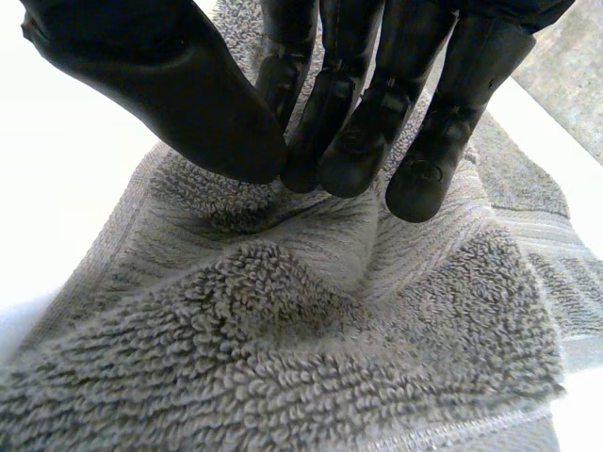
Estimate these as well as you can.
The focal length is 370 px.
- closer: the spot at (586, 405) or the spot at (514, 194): spot at (586, 405)
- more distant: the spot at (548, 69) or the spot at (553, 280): spot at (548, 69)
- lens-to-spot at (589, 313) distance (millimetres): 208
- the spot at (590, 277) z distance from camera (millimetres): 237
